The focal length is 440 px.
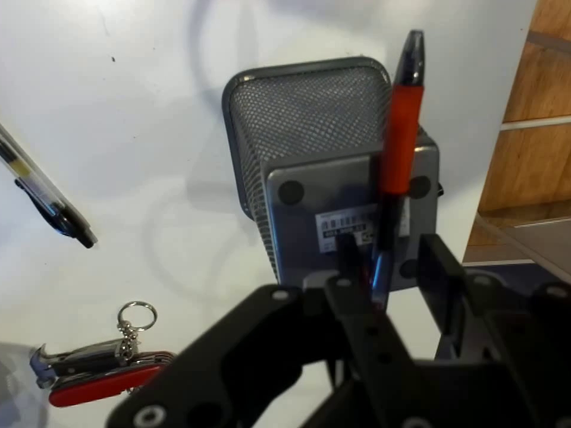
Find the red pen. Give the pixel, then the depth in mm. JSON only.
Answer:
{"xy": [404, 130], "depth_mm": 145}

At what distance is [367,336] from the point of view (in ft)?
0.310

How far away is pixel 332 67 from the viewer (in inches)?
9.63

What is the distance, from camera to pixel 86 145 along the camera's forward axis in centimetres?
25.7

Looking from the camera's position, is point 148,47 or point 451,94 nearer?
point 148,47

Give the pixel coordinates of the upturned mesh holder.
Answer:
(336, 184)

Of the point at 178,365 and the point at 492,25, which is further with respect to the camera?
the point at 492,25

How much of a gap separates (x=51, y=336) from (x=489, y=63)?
34.5 centimetres

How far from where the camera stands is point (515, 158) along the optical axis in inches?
44.87

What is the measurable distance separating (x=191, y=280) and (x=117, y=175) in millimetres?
89

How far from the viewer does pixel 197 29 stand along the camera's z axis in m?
0.234

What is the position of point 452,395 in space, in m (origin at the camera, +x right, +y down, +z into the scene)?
(0.033, 0.036, 0.085)

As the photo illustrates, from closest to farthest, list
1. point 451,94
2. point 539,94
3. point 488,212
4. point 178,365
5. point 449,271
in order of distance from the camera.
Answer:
point 178,365
point 449,271
point 451,94
point 539,94
point 488,212

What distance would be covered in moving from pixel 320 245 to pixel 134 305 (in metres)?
0.194

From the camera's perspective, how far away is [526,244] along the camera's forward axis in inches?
40.12

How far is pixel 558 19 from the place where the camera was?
100.8 centimetres

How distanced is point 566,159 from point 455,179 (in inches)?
43.21

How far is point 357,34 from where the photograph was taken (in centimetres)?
24.3

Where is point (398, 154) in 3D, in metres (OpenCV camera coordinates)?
(0.039, -0.021, 0.150)
